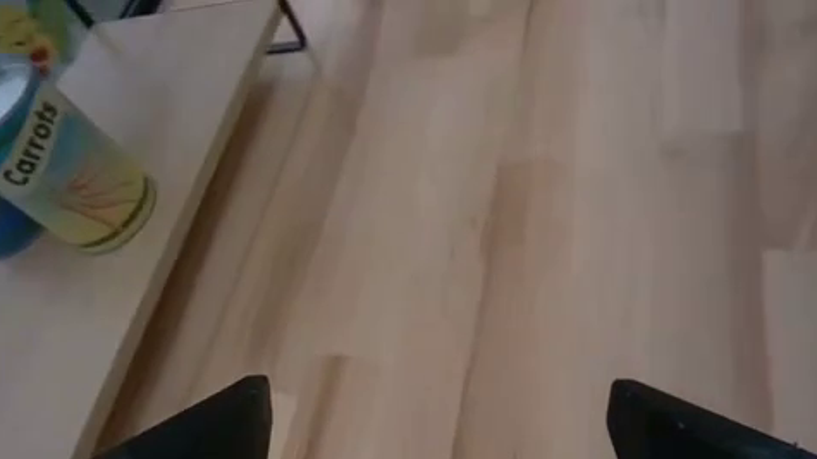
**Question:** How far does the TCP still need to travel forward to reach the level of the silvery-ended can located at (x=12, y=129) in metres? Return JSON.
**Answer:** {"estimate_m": 0.191}

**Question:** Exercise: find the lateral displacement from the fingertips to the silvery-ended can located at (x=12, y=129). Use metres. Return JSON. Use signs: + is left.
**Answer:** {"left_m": 0.204}

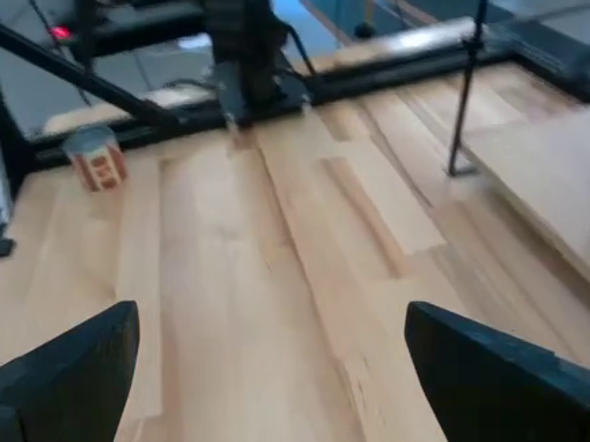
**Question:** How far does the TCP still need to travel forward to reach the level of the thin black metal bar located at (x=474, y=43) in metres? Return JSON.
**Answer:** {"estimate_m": 0.330}

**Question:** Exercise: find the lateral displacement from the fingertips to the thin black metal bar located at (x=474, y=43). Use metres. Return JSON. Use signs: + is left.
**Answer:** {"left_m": -0.200}

